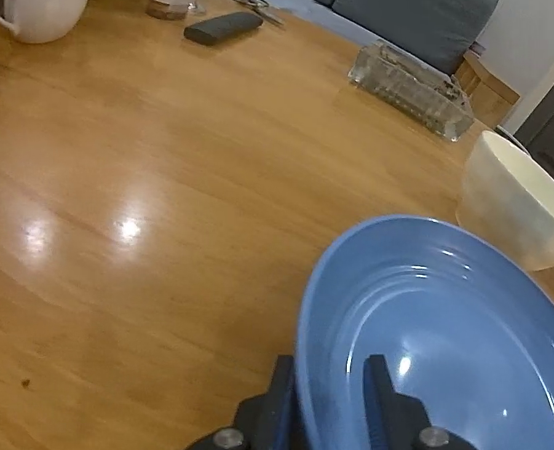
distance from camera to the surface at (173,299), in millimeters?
I'd estimate 139mm.
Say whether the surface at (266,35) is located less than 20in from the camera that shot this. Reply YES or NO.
YES
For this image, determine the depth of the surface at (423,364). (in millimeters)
That's 153mm.
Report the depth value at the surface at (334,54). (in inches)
Roughly 18.8in from the viewpoint.
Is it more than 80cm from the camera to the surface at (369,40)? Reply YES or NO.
YES
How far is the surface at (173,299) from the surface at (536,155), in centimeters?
Estimated: 228.5cm.
